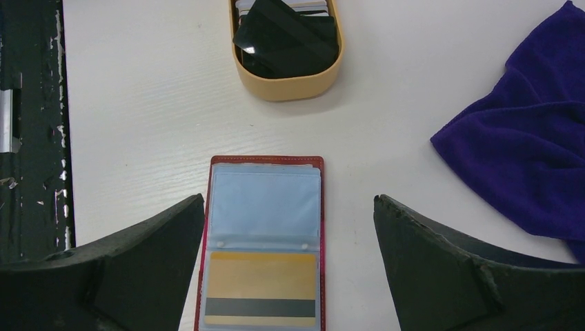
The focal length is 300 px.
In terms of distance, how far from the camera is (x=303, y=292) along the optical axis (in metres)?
0.23

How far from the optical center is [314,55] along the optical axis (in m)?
0.28

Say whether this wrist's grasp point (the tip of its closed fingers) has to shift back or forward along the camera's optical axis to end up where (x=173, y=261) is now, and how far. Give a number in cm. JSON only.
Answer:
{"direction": "back", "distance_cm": 3.9}

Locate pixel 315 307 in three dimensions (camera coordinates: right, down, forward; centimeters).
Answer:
(1.9, 10.9, 23.1)

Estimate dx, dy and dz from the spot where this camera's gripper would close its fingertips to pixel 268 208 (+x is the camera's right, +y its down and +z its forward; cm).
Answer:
(-1.7, 1.9, 10.4)

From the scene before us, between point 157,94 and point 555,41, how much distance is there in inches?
16.42

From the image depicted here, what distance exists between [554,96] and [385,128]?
173 mm

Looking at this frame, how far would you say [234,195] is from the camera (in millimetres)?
257

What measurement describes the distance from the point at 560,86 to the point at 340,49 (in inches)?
8.88

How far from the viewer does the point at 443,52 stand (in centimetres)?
31.5

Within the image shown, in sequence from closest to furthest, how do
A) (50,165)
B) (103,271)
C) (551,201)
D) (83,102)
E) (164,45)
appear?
(103,271), (551,201), (50,165), (83,102), (164,45)

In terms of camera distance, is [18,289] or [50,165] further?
[50,165]

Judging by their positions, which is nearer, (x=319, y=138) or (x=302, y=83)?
(x=302, y=83)

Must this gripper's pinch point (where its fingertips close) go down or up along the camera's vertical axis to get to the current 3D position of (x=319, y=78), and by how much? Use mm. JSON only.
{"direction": "up", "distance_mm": 94}

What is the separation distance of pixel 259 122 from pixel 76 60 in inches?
8.20

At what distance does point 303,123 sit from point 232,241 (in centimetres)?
12.8

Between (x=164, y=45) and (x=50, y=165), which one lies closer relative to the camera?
(x=50, y=165)

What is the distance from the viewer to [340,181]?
27.2cm

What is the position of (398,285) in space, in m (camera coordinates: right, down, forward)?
(0.042, 0.047, 0.116)

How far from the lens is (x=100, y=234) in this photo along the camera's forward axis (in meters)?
0.26

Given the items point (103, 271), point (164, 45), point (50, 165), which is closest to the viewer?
point (103, 271)

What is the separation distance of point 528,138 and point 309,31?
0.22 metres

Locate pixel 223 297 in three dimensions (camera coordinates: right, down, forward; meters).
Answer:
(-0.052, 0.102, 0.232)

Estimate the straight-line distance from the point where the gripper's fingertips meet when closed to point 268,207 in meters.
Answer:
0.11

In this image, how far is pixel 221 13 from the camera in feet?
1.08

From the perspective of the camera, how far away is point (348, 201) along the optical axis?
0.27 m

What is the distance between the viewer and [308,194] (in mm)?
257
